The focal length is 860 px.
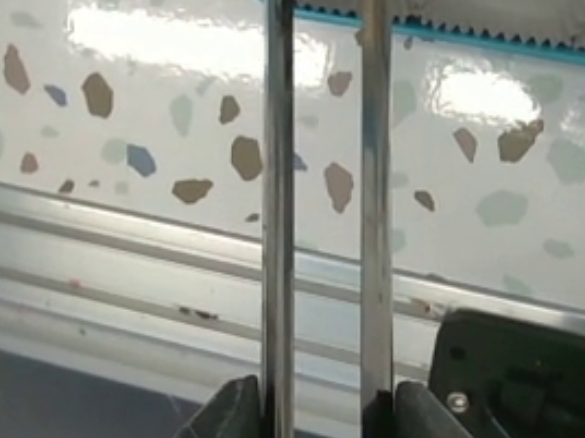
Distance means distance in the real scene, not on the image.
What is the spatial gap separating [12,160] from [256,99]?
12.6cm

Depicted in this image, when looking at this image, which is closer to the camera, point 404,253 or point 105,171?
point 404,253

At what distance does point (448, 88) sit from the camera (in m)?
0.324

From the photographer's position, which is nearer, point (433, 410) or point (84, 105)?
point (433, 410)

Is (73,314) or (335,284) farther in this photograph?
(73,314)

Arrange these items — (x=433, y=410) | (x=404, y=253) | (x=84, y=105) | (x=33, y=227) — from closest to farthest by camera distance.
(x=433, y=410) → (x=404, y=253) → (x=84, y=105) → (x=33, y=227)

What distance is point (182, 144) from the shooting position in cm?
37.0

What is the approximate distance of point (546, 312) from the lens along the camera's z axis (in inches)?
13.35

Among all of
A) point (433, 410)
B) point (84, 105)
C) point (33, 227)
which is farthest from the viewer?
point (33, 227)

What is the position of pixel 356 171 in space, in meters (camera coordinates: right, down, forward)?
(0.026, -0.019, 0.346)

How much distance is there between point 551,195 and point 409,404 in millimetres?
215

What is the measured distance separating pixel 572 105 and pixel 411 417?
0.220 m

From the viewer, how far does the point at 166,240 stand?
386 mm

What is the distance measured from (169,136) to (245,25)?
6.0 centimetres

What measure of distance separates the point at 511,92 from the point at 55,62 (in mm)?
192

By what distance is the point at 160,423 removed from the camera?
16.58 inches

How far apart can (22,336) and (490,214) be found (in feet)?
0.790

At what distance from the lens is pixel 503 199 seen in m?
0.331

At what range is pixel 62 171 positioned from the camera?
394 millimetres

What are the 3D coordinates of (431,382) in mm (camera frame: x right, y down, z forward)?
(58, 68, 353)

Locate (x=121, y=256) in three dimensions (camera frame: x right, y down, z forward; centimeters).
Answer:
(-7.8, 1.7, 39.7)

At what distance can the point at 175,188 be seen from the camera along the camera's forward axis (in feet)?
1.239

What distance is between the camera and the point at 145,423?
0.424 meters
